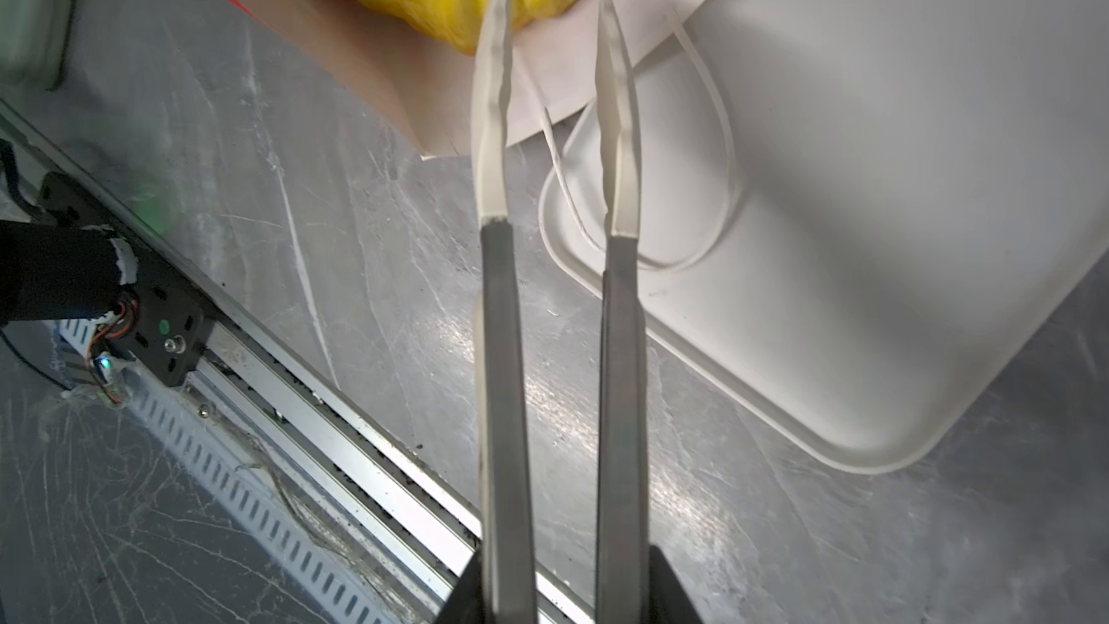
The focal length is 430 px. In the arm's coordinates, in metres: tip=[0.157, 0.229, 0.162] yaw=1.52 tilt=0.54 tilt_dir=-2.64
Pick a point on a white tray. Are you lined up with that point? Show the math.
White tray: at (937, 88)
Going straight down, the gripper lands at: (642, 413)
Error right in the image ≈ 0.134 m
Error up in the image ≈ 0.148 m
Image right, in the arm's axes = (cos(yaw), sin(yaw)) = (cos(1.52), sin(1.52)) = (0.051, 0.999)
Image up, in the arm's axes = (-sin(yaw), cos(yaw)) = (-0.999, 0.051)
Move = error right × image right + error up × image up = 0.134 × (0.051, 0.999) + 0.148 × (-0.999, 0.051) = (-0.141, 0.141) m
Target = tip + move = (0.157, 0.229) + (-0.141, 0.141) = (0.016, 0.370) m
Length of the move = √((-0.141)² + 0.141²) = 0.199 m
Lined up (within 0.02 m)? 0.199 ≥ 0.02, so no
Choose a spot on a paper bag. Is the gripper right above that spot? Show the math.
Paper bag: at (559, 42)
Going straight down, the gripper lands at: (642, 413)
Error right in the image ≈ -0.043 m
Error up in the image ≈ 0.192 m
Image right, in the arm's axes = (cos(yaw), sin(yaw)) = (cos(1.52), sin(1.52)) = (0.051, 0.999)
Image up, in the arm's axes = (-sin(yaw), cos(yaw)) = (-0.999, 0.051)
Move = error right × image right + error up × image up = -0.043 × (0.051, 0.999) + 0.192 × (-0.999, 0.051) = (-0.194, -0.033) m
Target = tip + move = (0.157, 0.229) + (-0.194, -0.033) = (-0.037, 0.196) m
Length of the move = √((-0.194)² + (-0.033)²) = 0.197 m
Lined up (within 0.02 m)? 0.197 ≥ 0.02, so no
